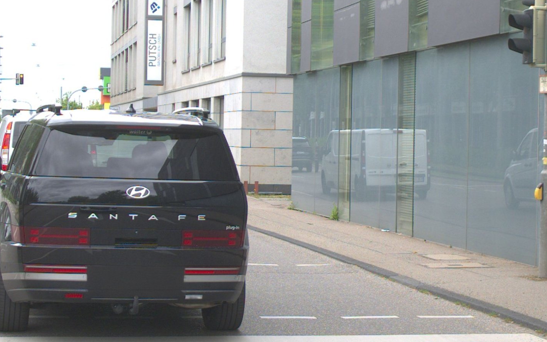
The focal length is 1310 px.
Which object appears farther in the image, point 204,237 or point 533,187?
point 533,187

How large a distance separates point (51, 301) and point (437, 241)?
12.0 m

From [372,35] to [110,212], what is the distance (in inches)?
607

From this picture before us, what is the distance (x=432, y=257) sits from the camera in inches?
703

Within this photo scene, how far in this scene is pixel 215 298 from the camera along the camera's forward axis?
895 centimetres

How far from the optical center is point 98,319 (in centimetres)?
968

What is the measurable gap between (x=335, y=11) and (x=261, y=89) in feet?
28.7

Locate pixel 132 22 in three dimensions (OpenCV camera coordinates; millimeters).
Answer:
(-8420, -8817, 78007)

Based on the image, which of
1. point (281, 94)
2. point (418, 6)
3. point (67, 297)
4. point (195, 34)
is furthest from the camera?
point (195, 34)

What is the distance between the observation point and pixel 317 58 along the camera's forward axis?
28.1m

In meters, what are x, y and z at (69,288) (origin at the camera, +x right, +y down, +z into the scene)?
(-1.35, 0.77, 8.67)

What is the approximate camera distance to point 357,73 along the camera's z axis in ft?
84.0

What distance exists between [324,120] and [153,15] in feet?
129

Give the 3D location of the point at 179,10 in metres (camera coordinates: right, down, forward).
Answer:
(-3.93, -6.65, 54.56)

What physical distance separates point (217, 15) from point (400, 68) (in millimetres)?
22186

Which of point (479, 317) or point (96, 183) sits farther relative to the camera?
point (479, 317)

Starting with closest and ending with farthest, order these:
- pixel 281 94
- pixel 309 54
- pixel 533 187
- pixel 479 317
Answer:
pixel 479 317 → pixel 533 187 → pixel 309 54 → pixel 281 94

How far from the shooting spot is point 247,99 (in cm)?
3697

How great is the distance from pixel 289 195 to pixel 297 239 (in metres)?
15.1

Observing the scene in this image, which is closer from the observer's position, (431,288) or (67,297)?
(67,297)

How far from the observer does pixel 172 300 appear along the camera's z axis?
8.93 meters

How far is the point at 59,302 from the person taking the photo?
8654 mm

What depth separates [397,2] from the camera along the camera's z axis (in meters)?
22.2
